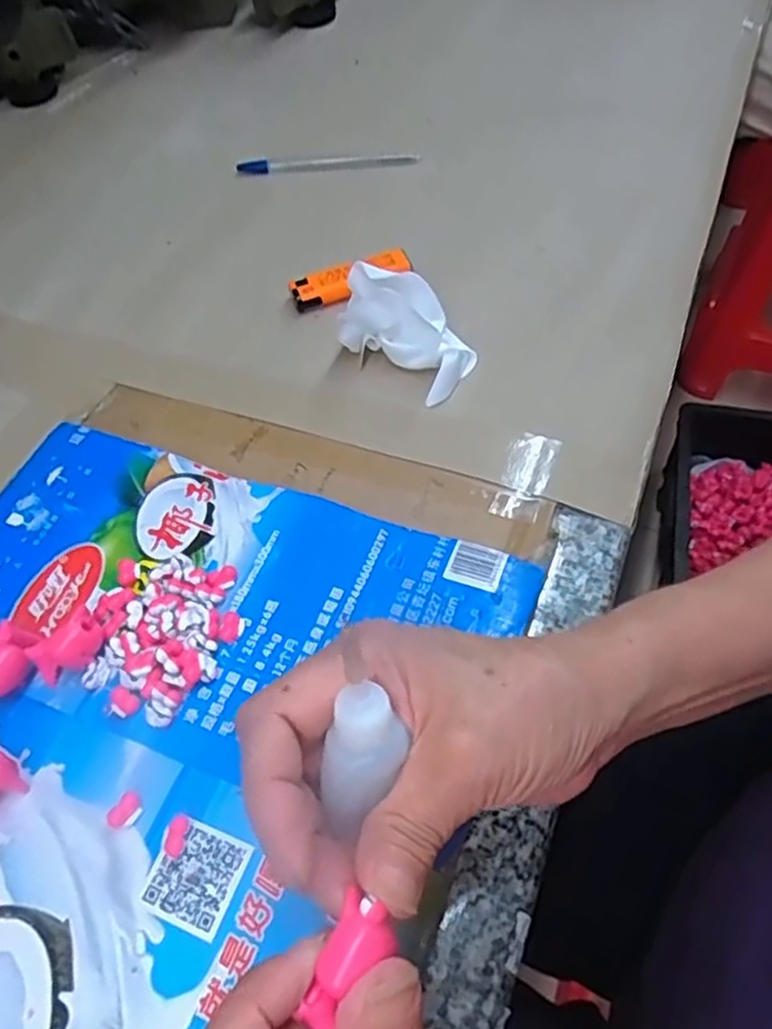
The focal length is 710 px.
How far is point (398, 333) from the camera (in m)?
0.393
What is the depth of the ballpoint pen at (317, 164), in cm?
56.6
